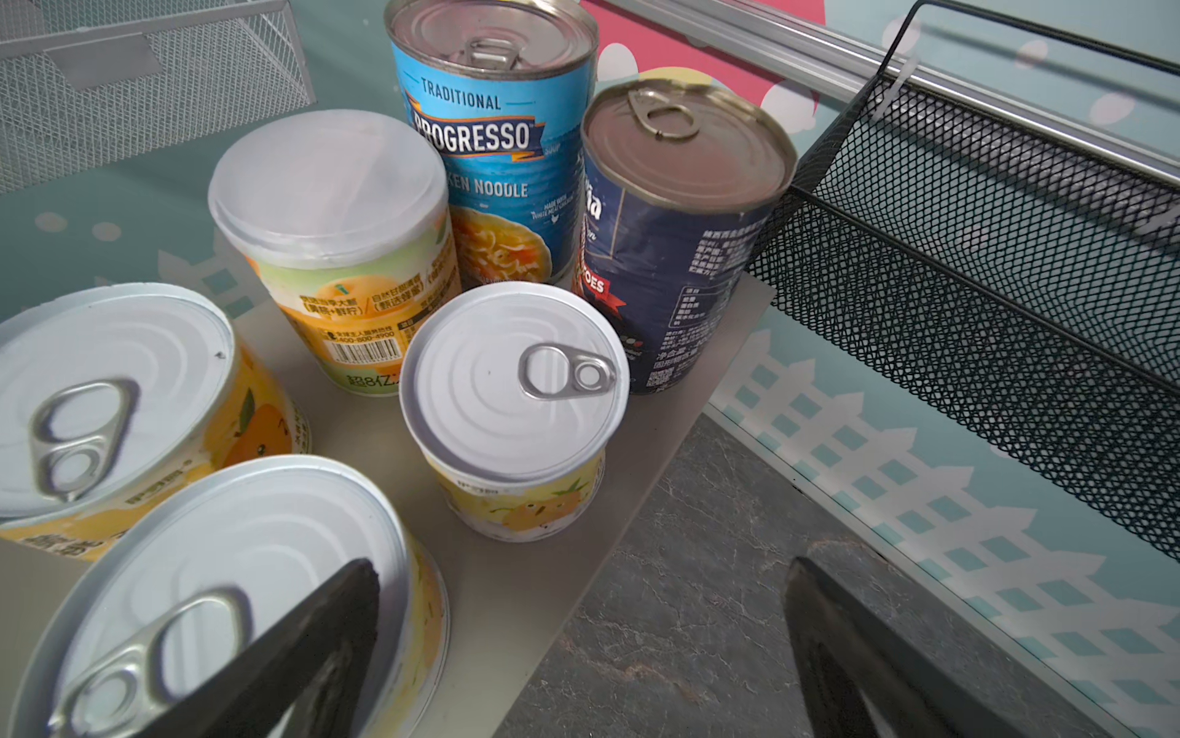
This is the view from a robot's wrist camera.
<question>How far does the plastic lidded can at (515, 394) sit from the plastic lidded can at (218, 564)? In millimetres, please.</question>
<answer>83 mm.</answer>
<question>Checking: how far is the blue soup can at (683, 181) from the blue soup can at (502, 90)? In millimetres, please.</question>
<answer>74 mm.</answer>
